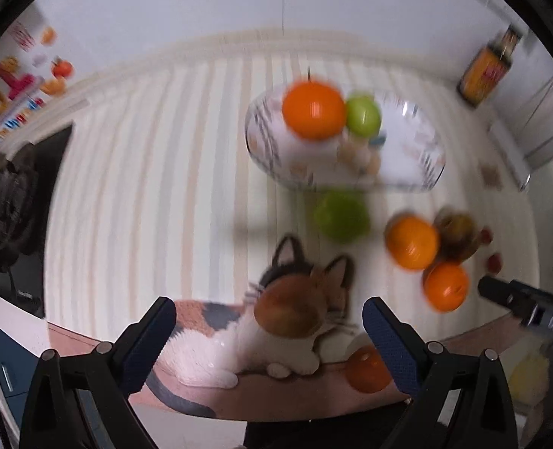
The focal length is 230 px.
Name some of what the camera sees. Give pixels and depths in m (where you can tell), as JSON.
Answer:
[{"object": "patterned oval plate", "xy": [409, 156], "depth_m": 0.270}, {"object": "green apple", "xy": [362, 115], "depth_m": 0.238}, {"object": "brown round fruit", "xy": [289, 309], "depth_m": 0.180}, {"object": "orange-labelled bottle", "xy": [487, 69]}, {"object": "dark stove", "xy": [14, 209]}, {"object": "brownish fruit", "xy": [458, 235], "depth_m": 0.203}]

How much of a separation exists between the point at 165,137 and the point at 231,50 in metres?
0.200

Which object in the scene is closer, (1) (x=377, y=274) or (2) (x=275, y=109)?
(1) (x=377, y=274)

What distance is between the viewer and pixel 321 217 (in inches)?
8.83

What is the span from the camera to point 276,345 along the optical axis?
227 mm

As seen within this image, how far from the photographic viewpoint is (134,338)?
0.066 metres

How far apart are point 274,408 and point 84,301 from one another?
0.980 ft

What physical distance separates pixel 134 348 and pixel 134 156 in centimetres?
31.3

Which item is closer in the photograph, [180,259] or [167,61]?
[180,259]

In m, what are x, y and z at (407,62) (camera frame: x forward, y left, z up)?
(0.319, -0.260, 0.319)

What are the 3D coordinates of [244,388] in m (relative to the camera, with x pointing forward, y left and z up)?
(0.215, 0.034, -0.186)

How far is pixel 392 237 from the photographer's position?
0.740ft

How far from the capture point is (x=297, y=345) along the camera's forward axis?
0.227m

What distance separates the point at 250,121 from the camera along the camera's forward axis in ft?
0.865

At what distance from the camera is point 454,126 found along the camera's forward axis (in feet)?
0.973

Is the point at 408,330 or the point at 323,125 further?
the point at 323,125

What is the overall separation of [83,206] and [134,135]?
5.50 inches

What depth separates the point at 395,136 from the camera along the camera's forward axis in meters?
0.278
